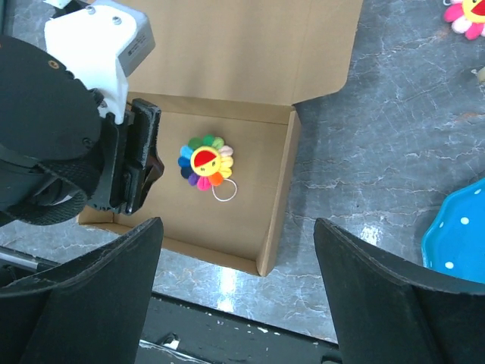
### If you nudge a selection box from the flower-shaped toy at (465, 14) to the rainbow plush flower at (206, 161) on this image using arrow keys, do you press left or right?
left

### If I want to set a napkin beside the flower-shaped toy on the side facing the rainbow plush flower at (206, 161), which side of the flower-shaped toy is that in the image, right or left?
left

